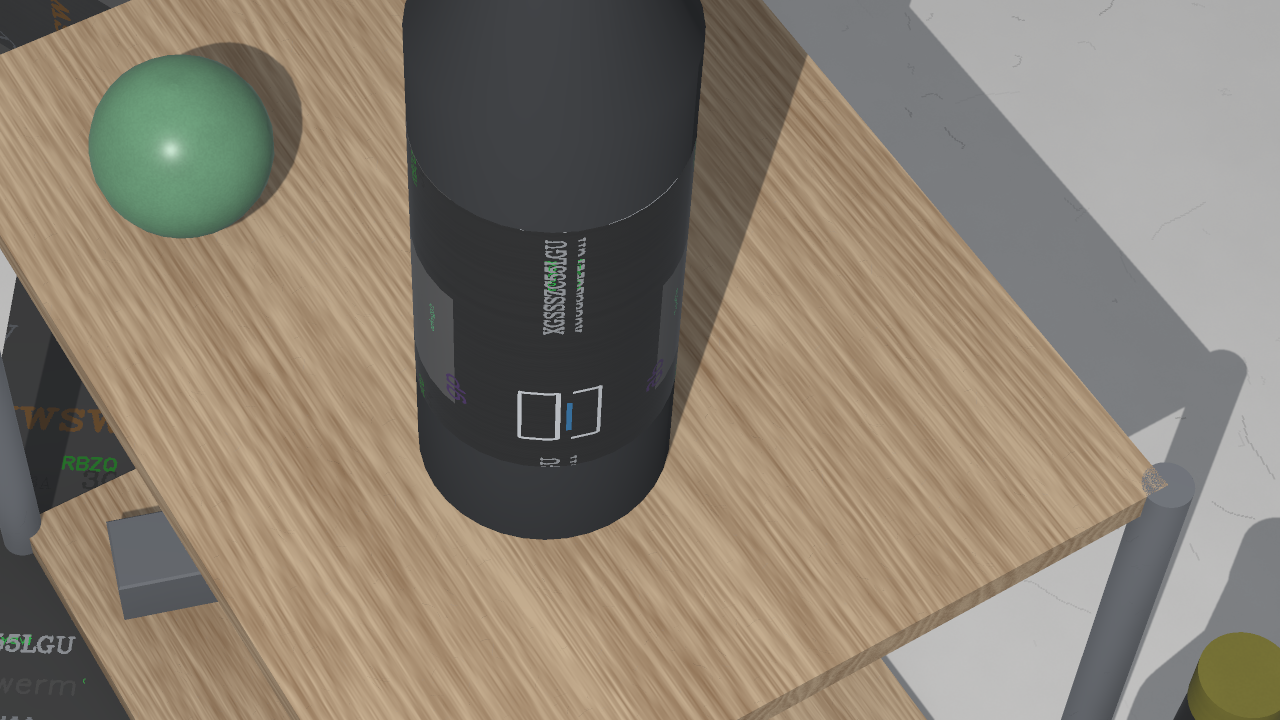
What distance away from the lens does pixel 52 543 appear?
117.4cm

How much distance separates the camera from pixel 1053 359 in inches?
36.08

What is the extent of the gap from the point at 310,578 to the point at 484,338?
111 mm

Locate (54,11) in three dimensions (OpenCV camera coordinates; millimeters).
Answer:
(-231, -137, 1166)

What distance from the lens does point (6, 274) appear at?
1262 mm

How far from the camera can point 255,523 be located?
0.871 meters

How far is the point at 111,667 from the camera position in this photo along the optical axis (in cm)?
114.4

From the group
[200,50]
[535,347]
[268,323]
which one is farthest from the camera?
[200,50]

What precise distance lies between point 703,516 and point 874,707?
291 millimetres

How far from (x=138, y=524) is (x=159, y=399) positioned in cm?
26.7

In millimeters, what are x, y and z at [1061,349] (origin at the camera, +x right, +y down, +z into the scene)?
(180, -4, 1261)

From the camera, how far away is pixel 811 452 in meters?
0.893

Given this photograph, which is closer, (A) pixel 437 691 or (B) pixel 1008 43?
(A) pixel 437 691

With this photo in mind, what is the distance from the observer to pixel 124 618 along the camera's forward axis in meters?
1.154

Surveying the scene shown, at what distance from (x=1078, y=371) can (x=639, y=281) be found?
0.511 meters

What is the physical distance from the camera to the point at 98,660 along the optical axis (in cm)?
115.1

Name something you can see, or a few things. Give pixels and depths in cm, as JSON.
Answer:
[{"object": "ball", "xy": [181, 146], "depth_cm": 88.6}]

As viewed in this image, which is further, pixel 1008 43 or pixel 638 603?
pixel 1008 43
